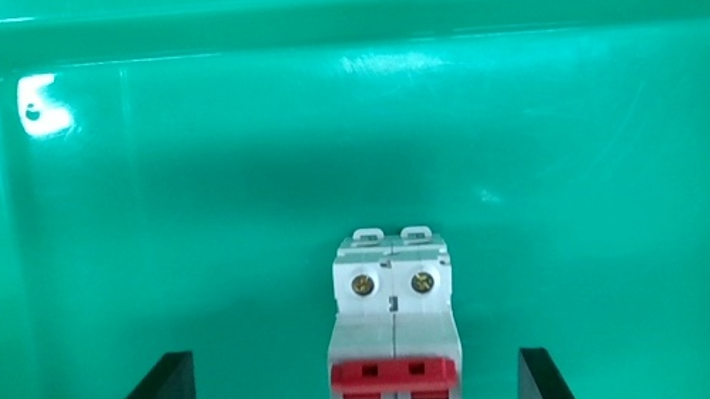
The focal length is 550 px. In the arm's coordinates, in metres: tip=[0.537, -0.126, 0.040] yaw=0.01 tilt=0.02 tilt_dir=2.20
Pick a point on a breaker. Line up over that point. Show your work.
Breaker: pixel (395, 372)
Where the gripper would land: (356, 359)
Gap right in the picture ≈ 0.011 m
Gap up in the picture ≈ 0.007 m (measured in the arm's xy plane; from this camera angle, the point appears below the landing spot)
Picture right, in the arm's axes = (cos(yaw), sin(yaw)) = (cos(0.01), sin(0.01)) = (1.000, 0.010)
Picture up, in the arm's axes = (-sin(yaw), cos(yaw)) = (-0.010, 1.000)
Move = gap right × picture right + gap up × picture up = 0.011 × (1.000, 0.010) + 0.007 × (-0.010, 1.000) = (0.011, 0.007) m
New position = tip + move = (0.537, -0.126) + (0.011, 0.007) = (0.548, -0.119) m
Distance to move = √(0.011² + 0.007²) = 0.013 m
Lined up already (within 0.02 m)? 0.013 < 0.02, so yes
